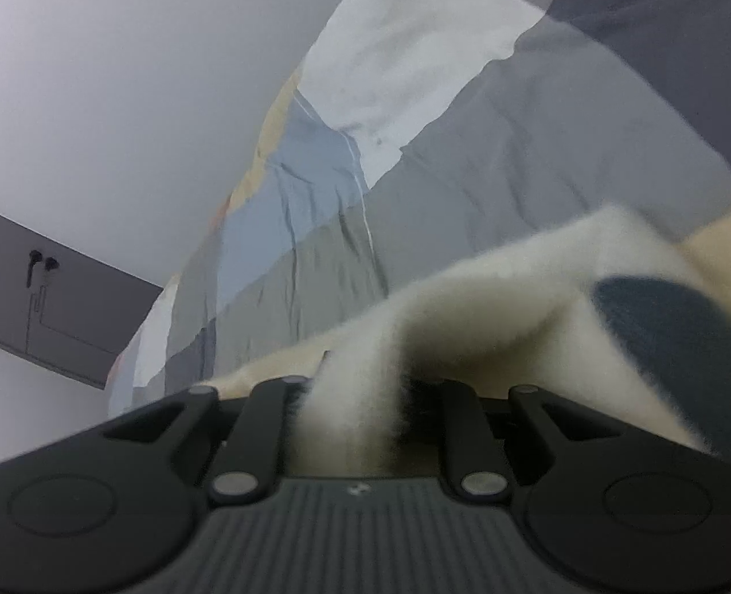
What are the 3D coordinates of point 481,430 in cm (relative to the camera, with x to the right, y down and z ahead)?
(2.1, 2.5, 7.4)

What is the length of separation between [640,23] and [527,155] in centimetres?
8.5

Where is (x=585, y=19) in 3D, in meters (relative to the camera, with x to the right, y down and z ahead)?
(0.107, -0.131, 0.153)

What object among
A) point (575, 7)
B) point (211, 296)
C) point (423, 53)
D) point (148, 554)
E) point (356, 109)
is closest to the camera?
point (148, 554)

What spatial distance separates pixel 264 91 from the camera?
2.942 ft

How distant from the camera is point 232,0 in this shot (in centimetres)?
70.6

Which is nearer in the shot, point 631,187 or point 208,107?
point 631,187

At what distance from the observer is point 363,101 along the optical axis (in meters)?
0.279

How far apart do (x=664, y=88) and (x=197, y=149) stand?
1080mm

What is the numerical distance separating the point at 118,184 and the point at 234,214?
2.710 feet

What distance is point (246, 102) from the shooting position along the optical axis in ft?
3.002

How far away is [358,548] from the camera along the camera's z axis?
0.158 ft

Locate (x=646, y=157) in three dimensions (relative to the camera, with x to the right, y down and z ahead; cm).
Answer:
(10.1, -4.8, 12.2)

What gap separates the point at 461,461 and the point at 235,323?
30.8 cm

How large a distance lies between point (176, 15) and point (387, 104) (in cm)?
77.5

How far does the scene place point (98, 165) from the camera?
97.3 cm

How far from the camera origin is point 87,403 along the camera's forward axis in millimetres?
1771

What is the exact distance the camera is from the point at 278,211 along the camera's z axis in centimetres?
35.1

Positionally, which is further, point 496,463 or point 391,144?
point 391,144

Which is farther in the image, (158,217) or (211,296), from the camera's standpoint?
(158,217)

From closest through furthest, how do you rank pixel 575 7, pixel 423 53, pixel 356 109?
pixel 575 7 → pixel 423 53 → pixel 356 109

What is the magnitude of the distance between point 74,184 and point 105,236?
22.2 centimetres

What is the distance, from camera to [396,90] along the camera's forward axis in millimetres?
256
